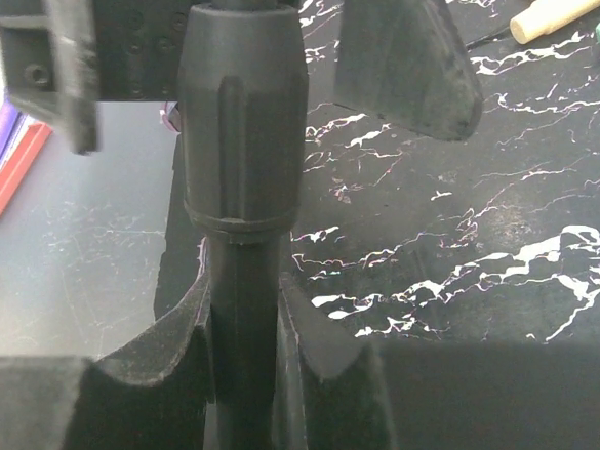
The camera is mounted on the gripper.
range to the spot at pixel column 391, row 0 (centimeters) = 13.6
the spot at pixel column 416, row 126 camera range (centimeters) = 13.3
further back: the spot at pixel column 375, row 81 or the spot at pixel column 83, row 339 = spot at pixel column 83, row 339
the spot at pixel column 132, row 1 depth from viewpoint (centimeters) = 13.9
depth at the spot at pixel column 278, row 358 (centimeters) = 11.4
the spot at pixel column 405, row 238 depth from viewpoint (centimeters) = 36.3
